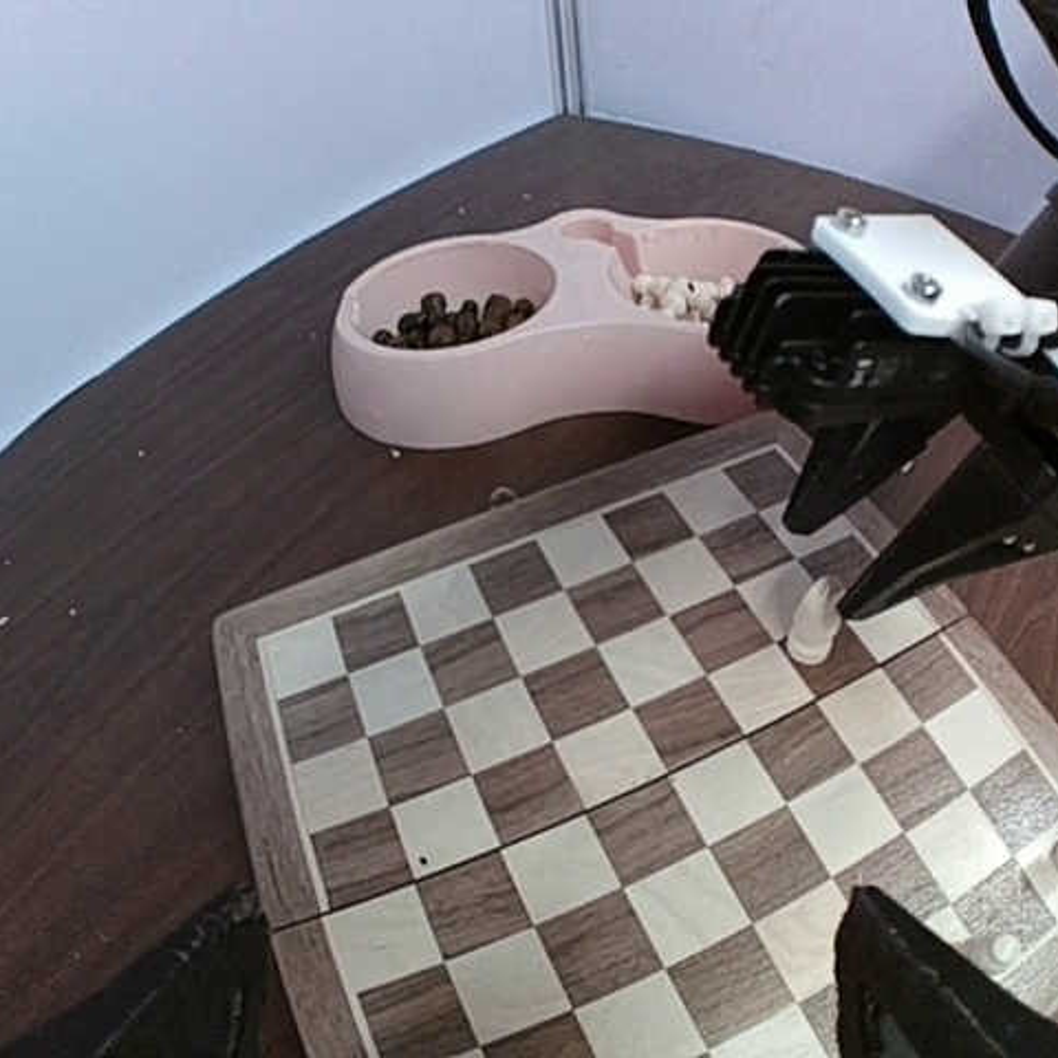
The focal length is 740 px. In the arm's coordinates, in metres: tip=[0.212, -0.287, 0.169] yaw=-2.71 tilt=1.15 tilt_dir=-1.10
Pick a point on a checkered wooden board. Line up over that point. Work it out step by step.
Checkered wooden board: at (567, 821)
Spot straight below the gripper: (596, 1022)
Offset right in the image: about -0.008 m
Offset up in the image: about 0.066 m
Image right, in the arm's axes = (cos(yaw), sin(yaw)) = (cos(-2.71), sin(-2.71)) = (-0.908, -0.418)
Image up, in the arm's axes = (-sin(yaw), cos(yaw)) = (0.418, -0.908)
Move = offset right * image right + offset up * image up = -0.008 * (-0.908, -0.418) + 0.066 * (0.418, -0.908) = (0.035, -0.057) m
Goal = tip + move = (0.212, -0.287) + (0.035, -0.057) = (0.247, -0.344) m
Distance to move = sqrt(0.035^2 + (-0.057)^2) = 0.067 m
Lined up to begin with (within 0.02 m)? 0.067 >= 0.02, so no
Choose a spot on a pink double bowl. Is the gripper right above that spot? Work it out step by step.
Pink double bowl: at (594, 353)
Spot straight below the gripper: (596, 1022)
Offset right in the image: about 0.010 m
Offset up in the image: about 0.306 m
Image right, in the arm's axes = (cos(yaw), sin(yaw)) = (cos(-2.71), sin(-2.71)) = (-0.908, -0.418)
Image up, in the arm's axes = (-sin(yaw), cos(yaw)) = (0.418, -0.908)
Move = offset right * image right + offset up * image up = 0.010 * (-0.908, -0.418) + 0.306 * (0.418, -0.908) = (0.119, -0.282) m
Goal = tip + move = (0.212, -0.287) + (0.119, -0.282) = (0.331, -0.569) m
Distance to move = sqrt(0.119^2 + (-0.282)^2) = 0.306 m
Lined up (within 0.02 m)? 0.306 >= 0.02, so no
